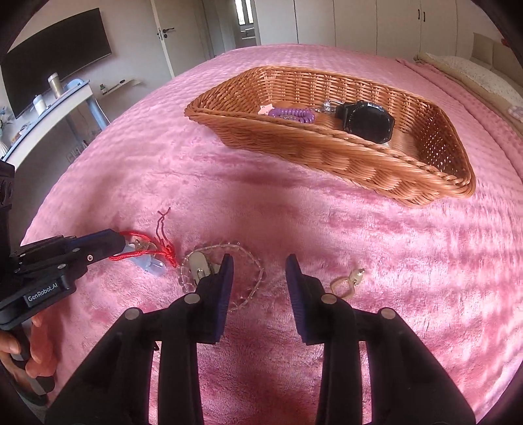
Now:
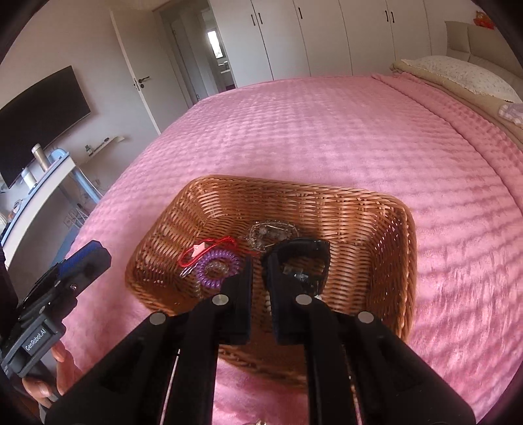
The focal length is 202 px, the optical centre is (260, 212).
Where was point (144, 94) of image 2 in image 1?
[166, 44]
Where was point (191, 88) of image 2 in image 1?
[210, 46]
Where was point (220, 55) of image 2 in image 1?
[242, 22]
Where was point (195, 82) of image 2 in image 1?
[215, 43]
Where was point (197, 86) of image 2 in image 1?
[216, 46]
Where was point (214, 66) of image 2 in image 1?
[236, 31]
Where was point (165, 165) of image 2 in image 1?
[204, 80]
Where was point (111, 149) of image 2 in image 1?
[126, 91]
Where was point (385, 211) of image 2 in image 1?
[423, 107]
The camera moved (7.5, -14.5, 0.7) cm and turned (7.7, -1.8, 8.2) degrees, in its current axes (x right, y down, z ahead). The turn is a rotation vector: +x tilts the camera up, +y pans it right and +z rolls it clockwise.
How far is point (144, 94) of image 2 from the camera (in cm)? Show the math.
Match in image 1: (166, 44)
Lens distortion: too large to triangulate
Depth by eye: about 161.5 cm
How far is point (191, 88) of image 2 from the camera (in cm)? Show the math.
Match in image 1: (210, 46)
Lens distortion: too large to triangulate
Depth by eye: about 300.7 cm
